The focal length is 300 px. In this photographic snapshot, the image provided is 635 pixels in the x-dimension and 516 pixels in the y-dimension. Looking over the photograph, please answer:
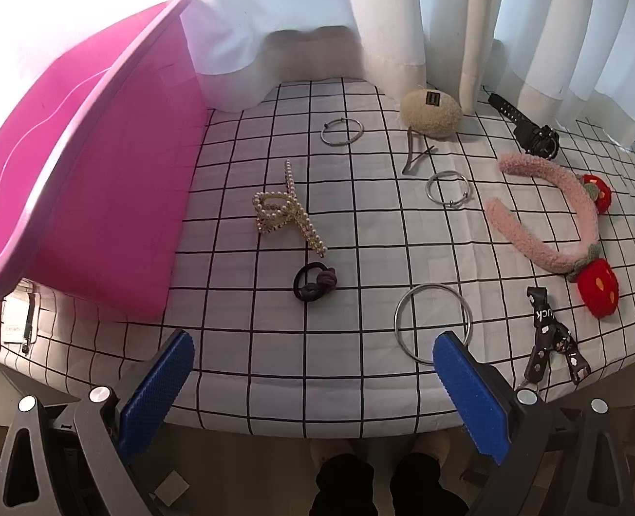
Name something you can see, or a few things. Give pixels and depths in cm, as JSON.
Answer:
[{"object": "checked table", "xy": [266, 361], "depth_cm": 24.1}]

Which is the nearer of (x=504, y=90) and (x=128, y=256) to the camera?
(x=128, y=256)

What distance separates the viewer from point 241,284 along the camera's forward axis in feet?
0.886

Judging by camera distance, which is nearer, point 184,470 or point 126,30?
point 126,30

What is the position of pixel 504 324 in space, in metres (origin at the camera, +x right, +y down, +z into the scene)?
(0.173, 0.063, 0.234)

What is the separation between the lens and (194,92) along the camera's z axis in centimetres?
30.8

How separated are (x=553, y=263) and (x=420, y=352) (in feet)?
0.546

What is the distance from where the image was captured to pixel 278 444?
84.9cm

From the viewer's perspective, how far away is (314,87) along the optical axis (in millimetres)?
383

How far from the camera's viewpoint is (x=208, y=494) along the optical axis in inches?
30.51

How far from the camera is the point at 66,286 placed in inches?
5.51

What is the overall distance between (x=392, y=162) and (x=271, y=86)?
22.1 cm

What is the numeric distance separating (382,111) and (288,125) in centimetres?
12.5

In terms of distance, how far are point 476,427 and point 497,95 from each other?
0.452 meters

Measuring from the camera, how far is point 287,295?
263mm

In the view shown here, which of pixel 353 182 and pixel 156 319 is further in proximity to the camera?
pixel 353 182

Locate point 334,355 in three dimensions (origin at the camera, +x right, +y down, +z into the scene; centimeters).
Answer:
(1.4, 8.1, 23.9)

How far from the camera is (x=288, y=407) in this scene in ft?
0.733
